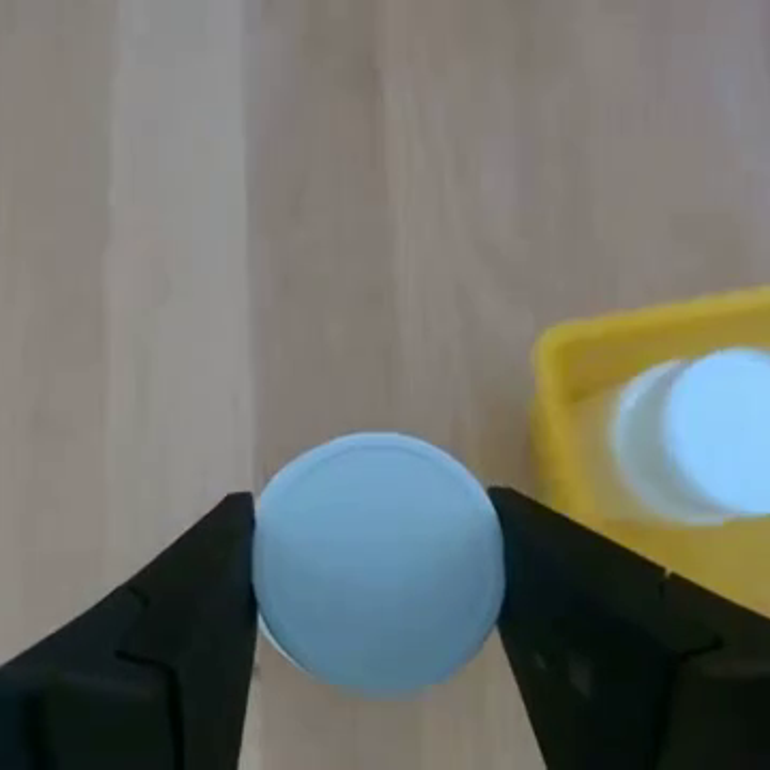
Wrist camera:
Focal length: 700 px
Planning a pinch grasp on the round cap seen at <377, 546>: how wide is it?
roughly 3.2 centimetres
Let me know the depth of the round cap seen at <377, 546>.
roughly 8.9 centimetres
